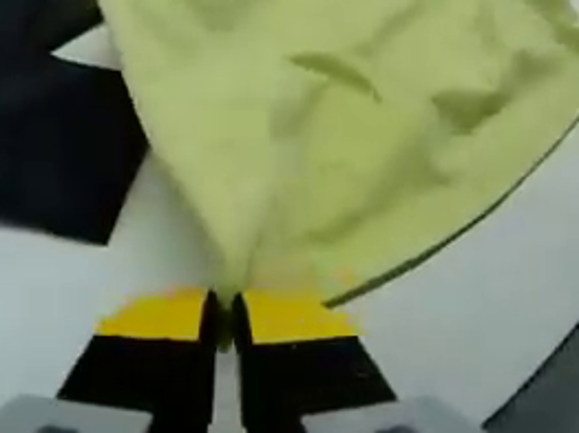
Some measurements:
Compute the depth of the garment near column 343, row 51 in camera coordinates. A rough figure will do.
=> 0.22 m
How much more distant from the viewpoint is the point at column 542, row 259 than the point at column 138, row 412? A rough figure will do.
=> 0.14 m
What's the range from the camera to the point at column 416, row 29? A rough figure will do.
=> 0.25 m
